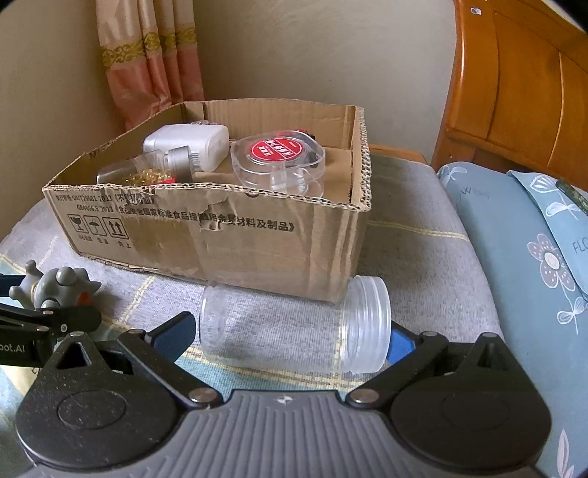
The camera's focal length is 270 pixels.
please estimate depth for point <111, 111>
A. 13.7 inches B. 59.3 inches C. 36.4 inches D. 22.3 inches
D. 22.3 inches
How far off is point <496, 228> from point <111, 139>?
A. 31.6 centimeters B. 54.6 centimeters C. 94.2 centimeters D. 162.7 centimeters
C. 94.2 centimeters
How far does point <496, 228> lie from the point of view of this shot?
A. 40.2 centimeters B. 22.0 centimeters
A. 40.2 centimeters
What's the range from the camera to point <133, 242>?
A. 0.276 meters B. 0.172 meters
B. 0.172 meters
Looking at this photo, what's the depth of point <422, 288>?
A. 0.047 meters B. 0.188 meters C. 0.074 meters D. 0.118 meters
B. 0.188 meters
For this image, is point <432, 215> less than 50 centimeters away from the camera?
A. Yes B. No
A. Yes
